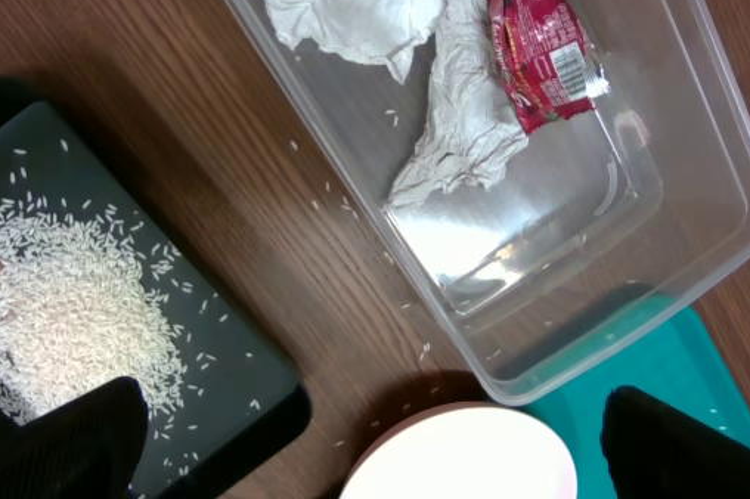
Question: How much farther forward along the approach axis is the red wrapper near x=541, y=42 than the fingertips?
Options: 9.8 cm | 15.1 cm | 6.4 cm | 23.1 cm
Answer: 23.1 cm

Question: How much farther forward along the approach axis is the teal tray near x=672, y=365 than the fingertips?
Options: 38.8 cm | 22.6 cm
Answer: 22.6 cm

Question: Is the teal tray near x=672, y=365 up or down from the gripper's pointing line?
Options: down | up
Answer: down

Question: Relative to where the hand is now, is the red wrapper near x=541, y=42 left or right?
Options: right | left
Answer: right

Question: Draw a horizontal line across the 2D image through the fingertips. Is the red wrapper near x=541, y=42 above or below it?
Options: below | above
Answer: above

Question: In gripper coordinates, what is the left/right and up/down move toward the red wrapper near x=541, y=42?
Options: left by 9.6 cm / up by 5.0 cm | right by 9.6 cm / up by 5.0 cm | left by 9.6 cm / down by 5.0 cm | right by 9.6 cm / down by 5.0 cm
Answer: right by 9.6 cm / up by 5.0 cm

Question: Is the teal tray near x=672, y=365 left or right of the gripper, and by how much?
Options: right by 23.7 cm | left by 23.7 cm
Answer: right by 23.7 cm

